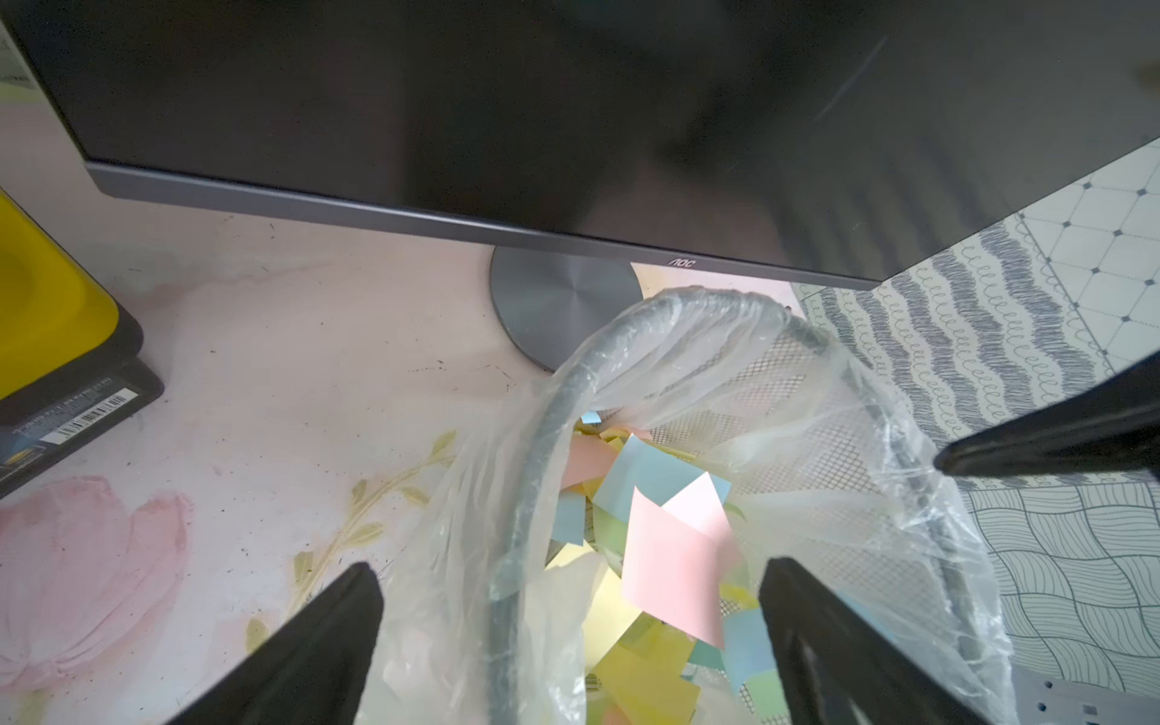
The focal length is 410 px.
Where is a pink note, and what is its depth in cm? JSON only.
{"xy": [670, 577], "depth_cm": 21.1}
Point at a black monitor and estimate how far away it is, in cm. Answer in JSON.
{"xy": [791, 139], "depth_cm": 21.9}
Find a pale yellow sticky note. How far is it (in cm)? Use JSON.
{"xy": [609, 617], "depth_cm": 21.3}
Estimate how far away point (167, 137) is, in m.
0.145
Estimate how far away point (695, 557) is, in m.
0.221
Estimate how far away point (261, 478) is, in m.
0.301
